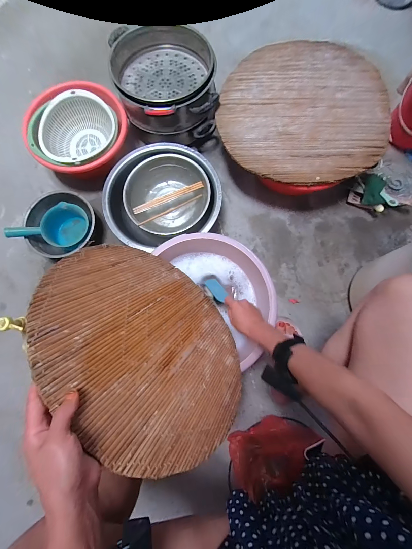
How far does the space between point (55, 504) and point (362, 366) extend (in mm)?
446

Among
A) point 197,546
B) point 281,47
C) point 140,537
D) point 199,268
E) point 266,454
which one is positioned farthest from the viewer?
point 281,47

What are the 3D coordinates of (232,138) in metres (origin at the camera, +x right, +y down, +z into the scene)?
(0.078, -0.401, 0.673)

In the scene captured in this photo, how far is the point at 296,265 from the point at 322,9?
3.729 ft

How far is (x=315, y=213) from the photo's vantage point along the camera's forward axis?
78.9 cm

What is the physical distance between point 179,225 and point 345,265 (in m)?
0.56

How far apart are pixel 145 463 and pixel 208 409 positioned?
5.46 inches

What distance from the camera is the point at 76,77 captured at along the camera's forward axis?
89.0 cm

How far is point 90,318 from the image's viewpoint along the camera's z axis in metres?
0.36

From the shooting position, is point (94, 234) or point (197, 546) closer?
point (197, 546)

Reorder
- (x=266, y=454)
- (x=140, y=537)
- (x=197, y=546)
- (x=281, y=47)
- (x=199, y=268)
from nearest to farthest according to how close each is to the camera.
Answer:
(x=140, y=537), (x=197, y=546), (x=266, y=454), (x=199, y=268), (x=281, y=47)

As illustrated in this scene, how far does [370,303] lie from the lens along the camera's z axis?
387mm

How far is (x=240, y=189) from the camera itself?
80.5 cm

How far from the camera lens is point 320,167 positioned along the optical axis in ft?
2.12

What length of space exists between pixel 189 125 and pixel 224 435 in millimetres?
871

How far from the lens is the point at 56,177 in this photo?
2.746 ft

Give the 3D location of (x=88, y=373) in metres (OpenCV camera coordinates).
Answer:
(-0.161, 0.135, 0.313)

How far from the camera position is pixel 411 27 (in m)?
0.90

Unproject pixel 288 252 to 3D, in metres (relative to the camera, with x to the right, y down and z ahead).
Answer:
(0.271, -0.071, 0.750)

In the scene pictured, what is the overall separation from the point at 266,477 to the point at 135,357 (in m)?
0.33

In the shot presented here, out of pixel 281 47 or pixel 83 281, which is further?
pixel 281 47

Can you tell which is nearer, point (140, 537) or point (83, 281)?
point (140, 537)

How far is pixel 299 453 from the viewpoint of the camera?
0.43m
